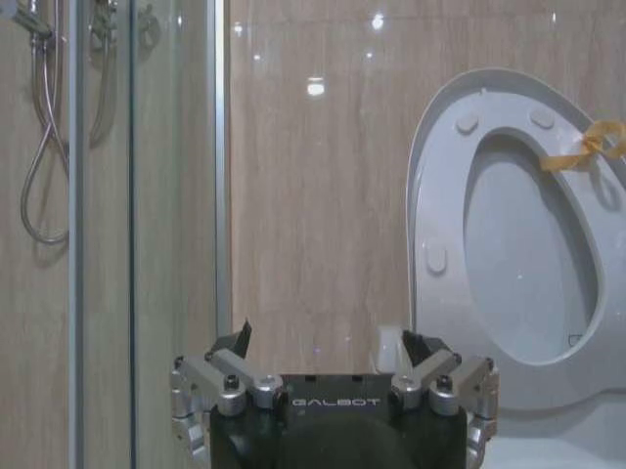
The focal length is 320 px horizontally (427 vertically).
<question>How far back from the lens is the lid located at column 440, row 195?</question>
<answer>53cm</answer>
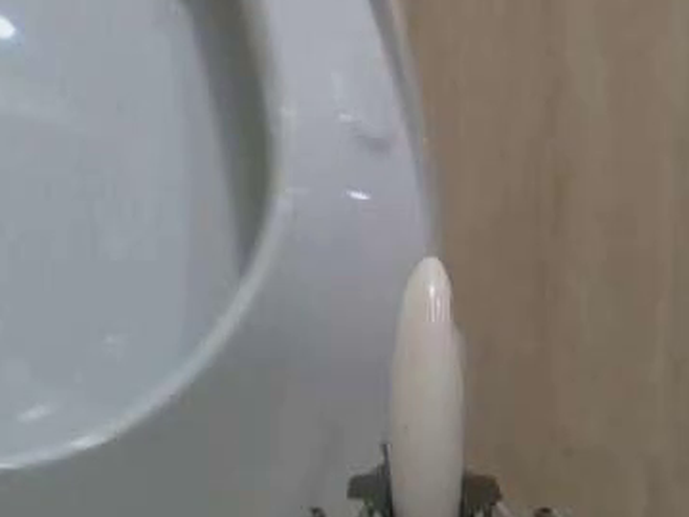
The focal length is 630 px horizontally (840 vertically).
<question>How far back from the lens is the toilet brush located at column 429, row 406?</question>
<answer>17cm</answer>
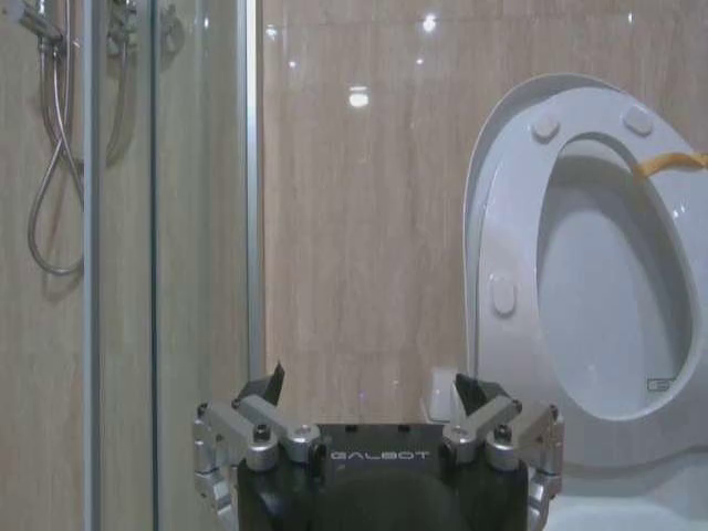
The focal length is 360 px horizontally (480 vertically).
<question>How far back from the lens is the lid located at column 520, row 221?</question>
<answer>53cm</answer>
